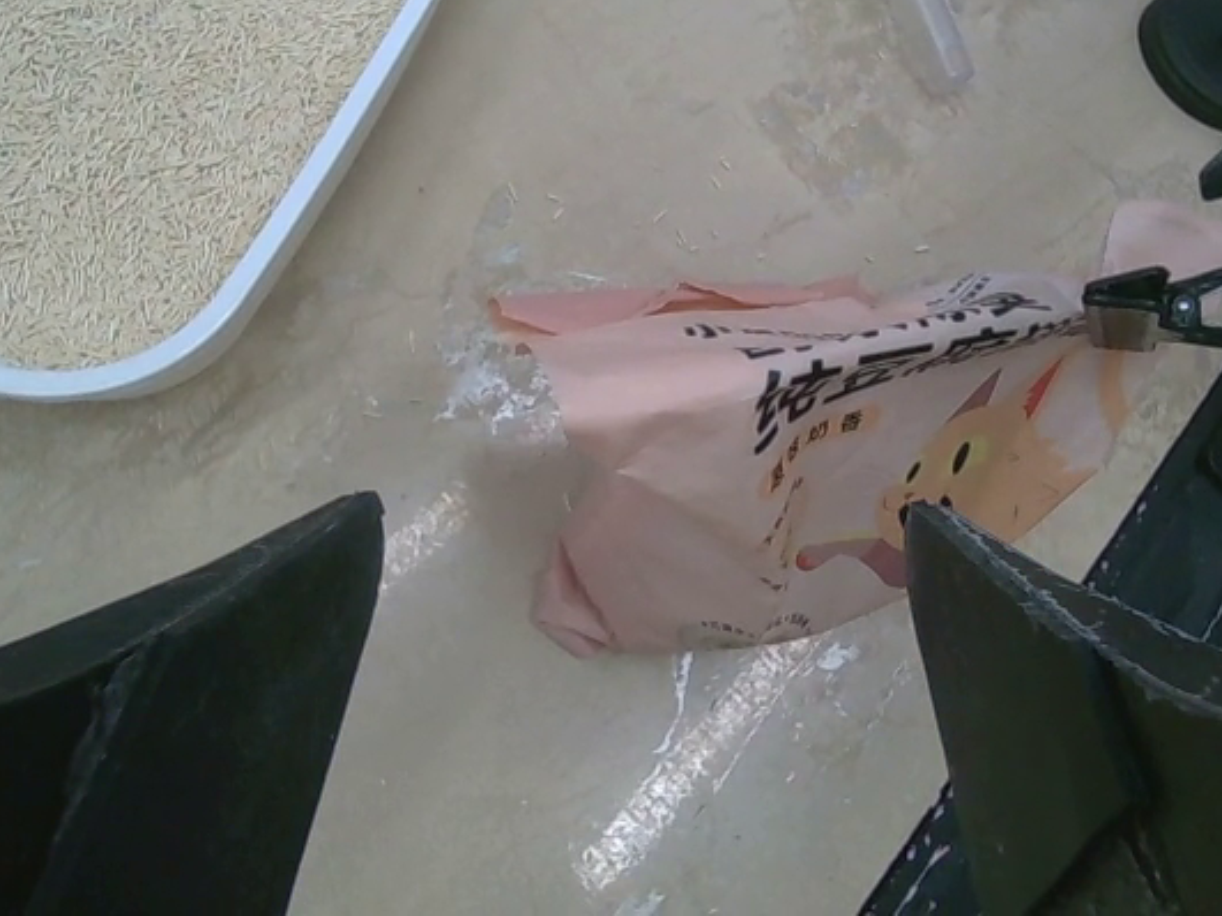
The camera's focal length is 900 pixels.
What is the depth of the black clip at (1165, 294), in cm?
26.2
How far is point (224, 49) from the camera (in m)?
0.410
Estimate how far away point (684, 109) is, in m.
0.479
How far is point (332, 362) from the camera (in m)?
0.382
